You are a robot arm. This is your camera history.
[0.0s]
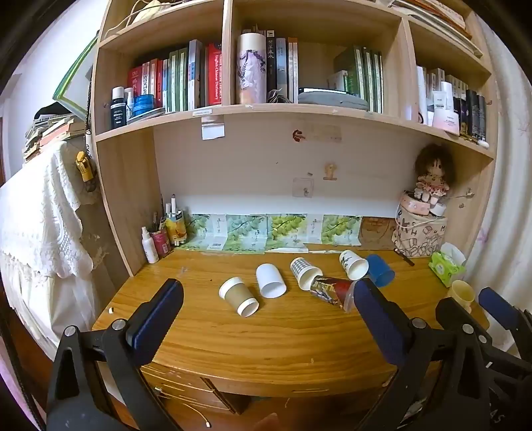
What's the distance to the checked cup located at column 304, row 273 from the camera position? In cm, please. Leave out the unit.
51.4
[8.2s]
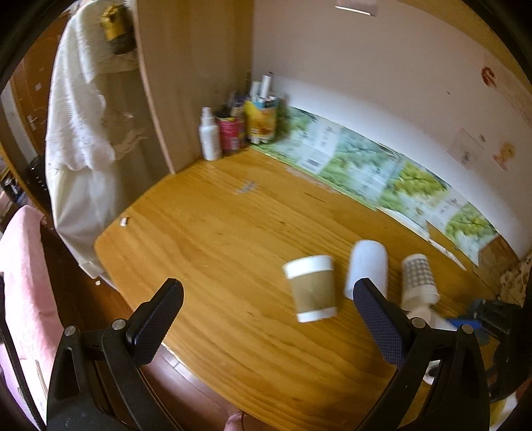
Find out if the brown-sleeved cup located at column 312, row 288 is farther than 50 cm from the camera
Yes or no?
no
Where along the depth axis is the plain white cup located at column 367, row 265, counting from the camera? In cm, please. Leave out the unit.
26.9
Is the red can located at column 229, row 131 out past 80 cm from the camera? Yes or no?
no
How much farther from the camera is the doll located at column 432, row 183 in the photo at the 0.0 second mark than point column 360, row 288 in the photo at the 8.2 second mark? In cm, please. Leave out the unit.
44.1
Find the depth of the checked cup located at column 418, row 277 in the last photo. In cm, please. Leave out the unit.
25.3
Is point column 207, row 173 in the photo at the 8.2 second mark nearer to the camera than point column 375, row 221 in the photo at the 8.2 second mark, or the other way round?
point column 375, row 221 in the photo at the 8.2 second mark
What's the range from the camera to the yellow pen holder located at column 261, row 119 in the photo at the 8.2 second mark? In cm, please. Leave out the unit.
44.3
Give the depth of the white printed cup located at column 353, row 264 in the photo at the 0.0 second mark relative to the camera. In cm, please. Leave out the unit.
55.3
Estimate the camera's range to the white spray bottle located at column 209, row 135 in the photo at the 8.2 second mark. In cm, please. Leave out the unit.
41.4
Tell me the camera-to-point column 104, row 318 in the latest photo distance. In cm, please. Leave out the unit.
83.9
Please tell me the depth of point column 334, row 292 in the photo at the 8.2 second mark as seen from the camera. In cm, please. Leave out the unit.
25.3
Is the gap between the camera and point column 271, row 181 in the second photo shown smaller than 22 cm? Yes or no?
no
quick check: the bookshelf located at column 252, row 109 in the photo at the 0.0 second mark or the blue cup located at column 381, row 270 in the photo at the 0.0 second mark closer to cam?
bookshelf
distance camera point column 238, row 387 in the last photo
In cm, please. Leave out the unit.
21.0
